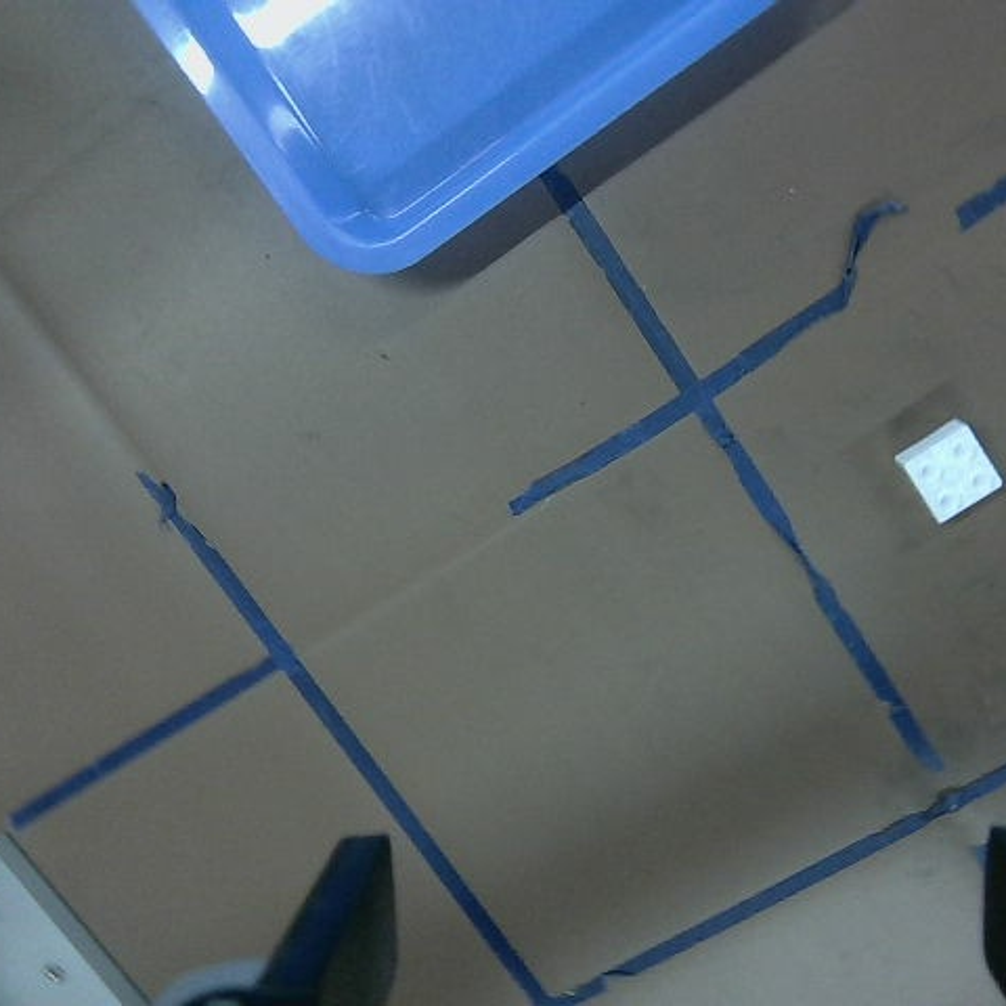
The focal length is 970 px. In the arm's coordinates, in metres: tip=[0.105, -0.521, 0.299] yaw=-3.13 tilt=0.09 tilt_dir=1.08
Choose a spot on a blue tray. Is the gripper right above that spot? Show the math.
Blue tray: at (386, 116)
Spot straight below the gripper: (667, 516)
Offset right in the picture: about -0.122 m
Offset up in the picture: about 0.180 m
Picture right, in the arm's axes = (cos(yaw), sin(yaw)) = (cos(-3.13), sin(-3.13)) = (-1.000, -0.012)
Picture up, in the arm's axes = (-sin(yaw), cos(yaw)) = (0.012, -1.000)
Move = offset right * picture right + offset up * picture up = -0.122 * (-1.000, -0.012) + 0.180 * (0.012, -1.000) = (0.124, -0.179) m
New position = tip + move = (0.105, -0.521) + (0.124, -0.179) = (0.229, -0.700) m
Length of the move = sqrt(0.124^2 + (-0.179)^2) = 0.218 m
Lined up (within 0.02 m)? 0.218 >= 0.02, so no
